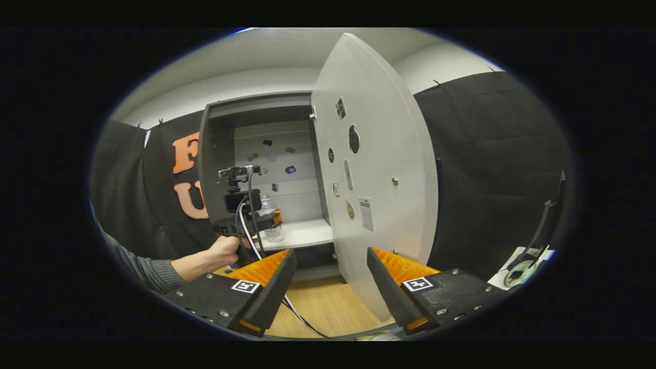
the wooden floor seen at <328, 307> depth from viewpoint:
20 in.
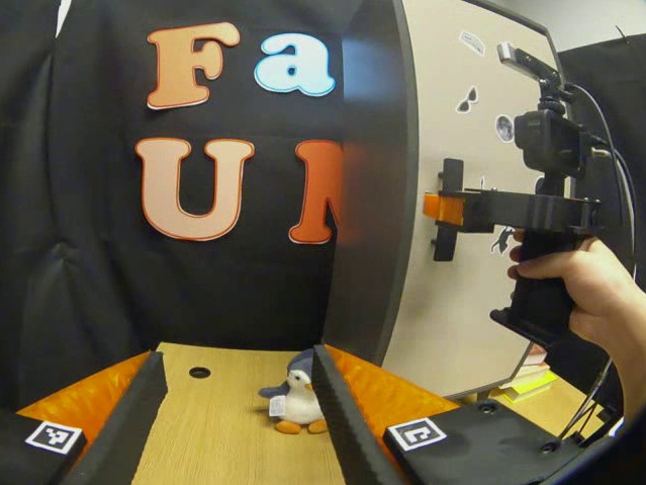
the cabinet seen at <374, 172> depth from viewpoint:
22 in.
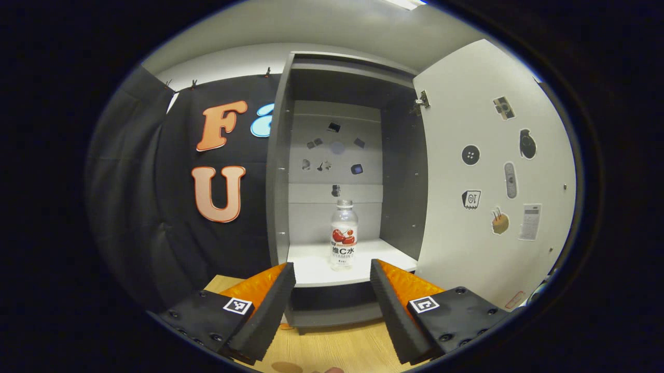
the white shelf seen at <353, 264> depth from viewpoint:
15 in.
